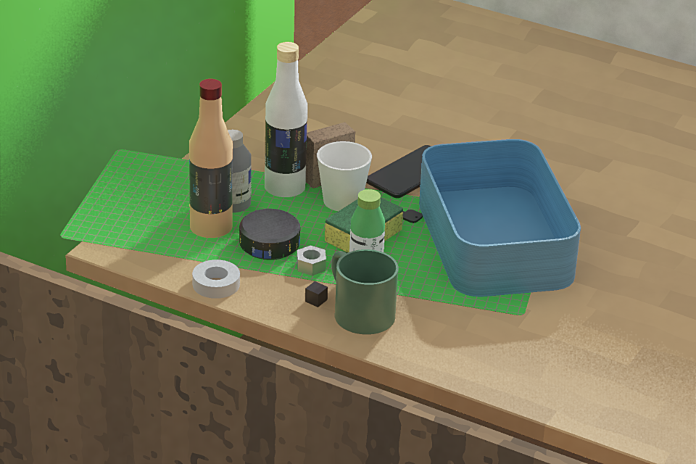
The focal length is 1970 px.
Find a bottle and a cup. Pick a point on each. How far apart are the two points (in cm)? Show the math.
Bottle: at (286, 127), depth ~ 280.6 cm
Cup: at (343, 172), depth ~ 279.5 cm
Gap in the image plane ~ 10.4 cm
Depth gap = 280.6 - 279.5 = 1.1 cm
Total distance = sqrt(gap in the image plane**2 + depth gap**2) = sqrt(10.4**2 + 1.1**2) = 10.5 cm
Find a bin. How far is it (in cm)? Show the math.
Pixel: (498, 212)
Opposite edges: (425, 223), (574, 212)
Span in pixels = sqrt((574 - 425)**2 + (223 - 212)**2) = 149 px
Actual span ~ 21.7 cm
Distance = focal length * actual span / span in pixels = 1970 * 21.7 / 149 = 286.9 cm
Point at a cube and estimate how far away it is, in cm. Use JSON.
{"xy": [316, 293], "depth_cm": 263.7}
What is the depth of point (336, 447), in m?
2.231
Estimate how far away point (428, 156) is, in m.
2.842
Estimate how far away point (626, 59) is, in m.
3.259
